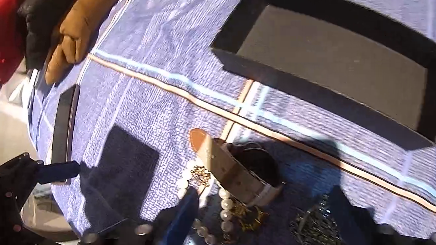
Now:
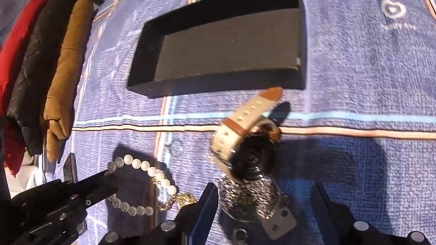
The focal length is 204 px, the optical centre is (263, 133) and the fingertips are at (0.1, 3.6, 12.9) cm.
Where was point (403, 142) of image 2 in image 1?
out of view
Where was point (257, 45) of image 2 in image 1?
[382, 83]
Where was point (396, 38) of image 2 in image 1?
out of view
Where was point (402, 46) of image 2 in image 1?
out of view
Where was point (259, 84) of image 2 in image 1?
[374, 127]
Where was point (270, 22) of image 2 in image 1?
[395, 65]
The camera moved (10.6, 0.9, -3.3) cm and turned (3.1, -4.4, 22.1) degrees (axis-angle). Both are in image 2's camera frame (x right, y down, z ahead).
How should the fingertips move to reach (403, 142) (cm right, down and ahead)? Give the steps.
Same point in image 1: out of view, so can't triangulate
Depth by eye ~ 13.6 cm
Right of the camera ~ 11.4 cm
Down from the camera ~ 0.7 cm
From the fingertips = (right, down, depth) - fingertips = (11.4, 0.7, 13.6) - (0.1, 3.6, 12.9) = (11.3, -2.9, 0.7) cm
Between the fingers? no
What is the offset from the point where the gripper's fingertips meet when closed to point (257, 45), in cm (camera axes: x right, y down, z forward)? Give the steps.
Same point in image 1: (382, 83)
Lens distortion: too large to triangulate
Depth by eye ~ 19.2 cm
Right of the camera ~ -0.5 cm
Down from the camera ~ -8.9 cm
From the fingertips = (right, down, depth) - fingertips = (-0.5, -8.9, 19.2) - (0.1, 3.6, 12.9) = (-0.6, -12.5, 6.3) cm
Between the fingers? no
